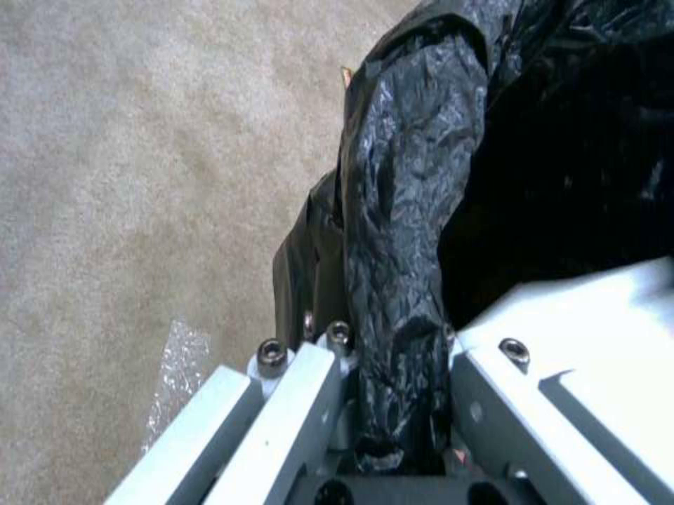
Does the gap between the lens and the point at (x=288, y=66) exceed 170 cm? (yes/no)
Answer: No.
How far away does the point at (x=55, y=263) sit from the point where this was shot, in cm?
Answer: Roughly 35.1 cm from the viewpoint.
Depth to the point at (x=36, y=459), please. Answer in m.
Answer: Close to 0.296 m.
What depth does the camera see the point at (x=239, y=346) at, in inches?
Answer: I'd say 16.9 in.
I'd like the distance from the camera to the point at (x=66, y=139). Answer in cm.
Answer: I'd estimate 40.2 cm.
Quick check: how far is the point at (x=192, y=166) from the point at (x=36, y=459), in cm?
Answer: 29.9 cm or so.
